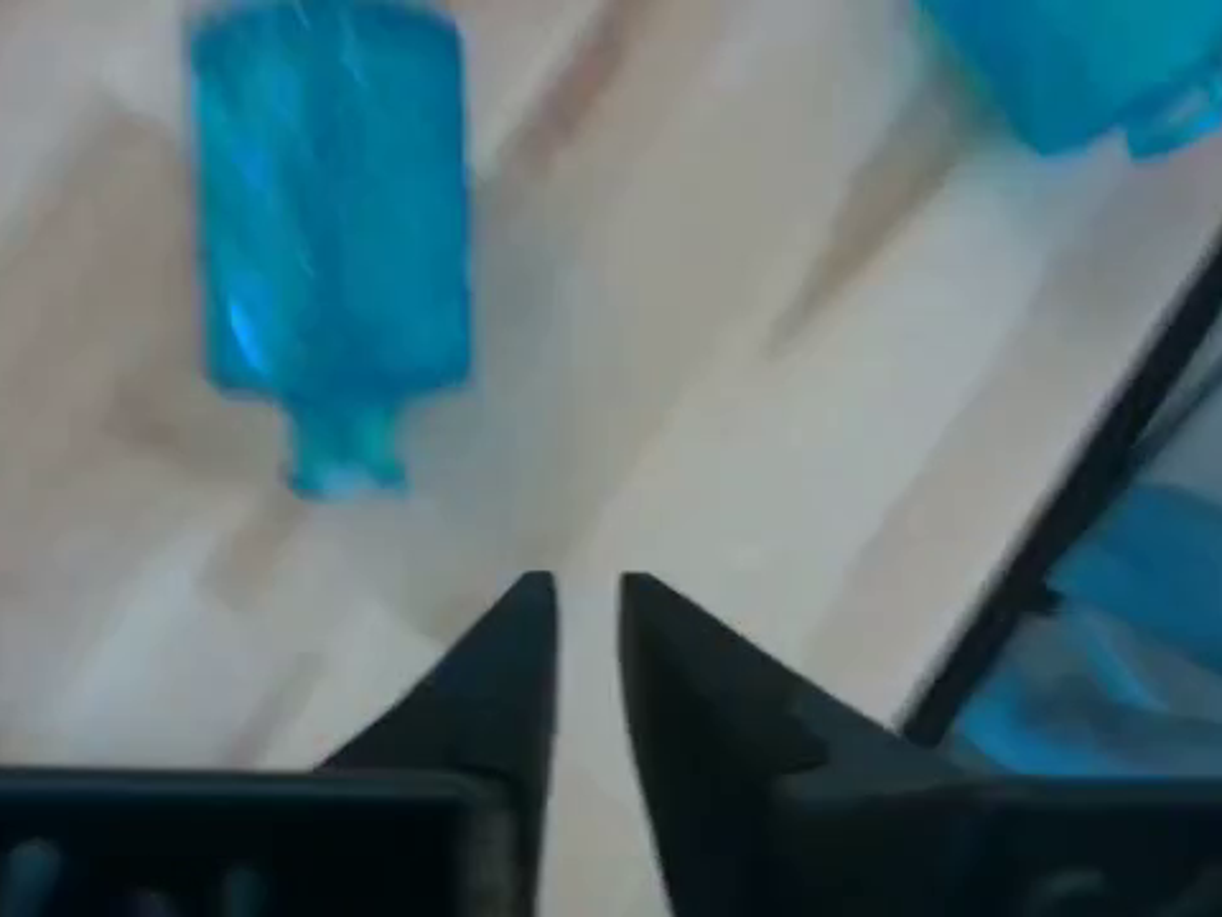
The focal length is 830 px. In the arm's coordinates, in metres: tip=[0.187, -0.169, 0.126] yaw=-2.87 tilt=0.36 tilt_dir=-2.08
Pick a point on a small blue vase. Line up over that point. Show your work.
Small blue vase: pixel (1090, 67)
Where the gripper would land: (436, 487)
Gap right in the picture ≈ 0.184 m
Gap up in the picture ≈ 0.121 m
Picture right, in the arm's axes = (cos(yaw), sin(yaw)) = (cos(-2.87), sin(-2.87)) = (-0.963, -0.268)
Picture up, in the arm's axes = (-sin(yaw), cos(yaw)) = (0.268, -0.963)
Move = gap right * picture right + gap up * picture up = 0.184 * (-0.963, -0.268) + 0.121 * (0.268, -0.963) = (-0.145, -0.166) m
Goal = tip + move = (0.187, -0.169) + (-0.145, -0.166) = (0.042, -0.335) m
Length of the move = sqrt((-0.145)^2 + (-0.166)^2) = 0.220 m
Lined up before moving (within 0.02 m)? 0.220 >= 0.02, so no
